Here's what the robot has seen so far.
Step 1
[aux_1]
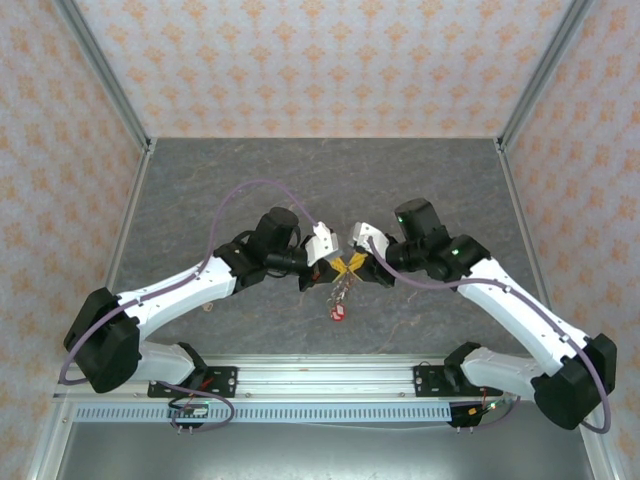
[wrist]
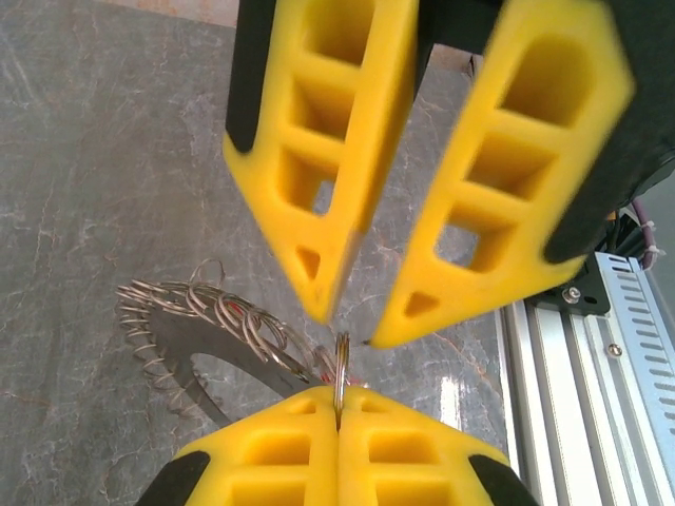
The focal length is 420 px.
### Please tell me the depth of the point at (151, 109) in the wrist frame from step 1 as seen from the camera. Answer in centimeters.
About 42.0 centimeters.

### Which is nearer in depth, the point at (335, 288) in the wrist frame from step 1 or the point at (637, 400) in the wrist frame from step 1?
Going with the point at (335, 288) in the wrist frame from step 1.

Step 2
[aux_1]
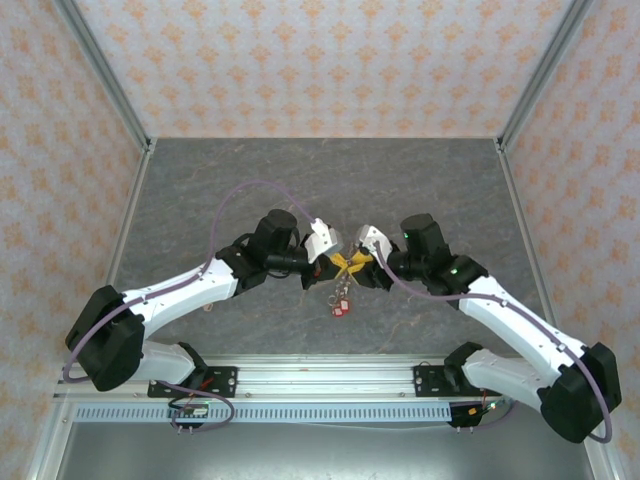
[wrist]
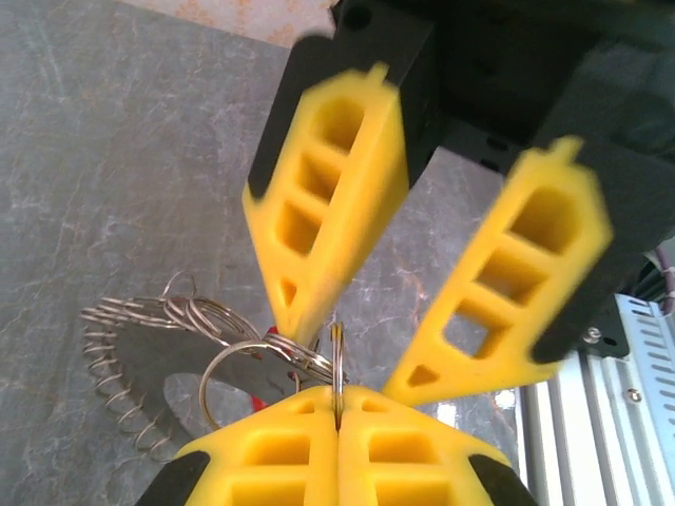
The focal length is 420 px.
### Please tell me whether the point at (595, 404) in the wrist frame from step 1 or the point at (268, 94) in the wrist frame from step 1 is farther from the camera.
The point at (595, 404) in the wrist frame from step 1 sits farther back.

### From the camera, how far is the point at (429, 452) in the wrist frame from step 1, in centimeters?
Roughly 6.8 centimeters.

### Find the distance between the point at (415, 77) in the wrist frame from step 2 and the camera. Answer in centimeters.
Roughly 8.8 centimeters from the viewpoint.

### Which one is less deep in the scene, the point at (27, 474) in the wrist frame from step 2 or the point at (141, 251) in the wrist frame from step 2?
The point at (27, 474) in the wrist frame from step 2 is the nearer one.

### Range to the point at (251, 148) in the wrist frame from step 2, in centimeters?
Its depth is about 41.2 centimeters.

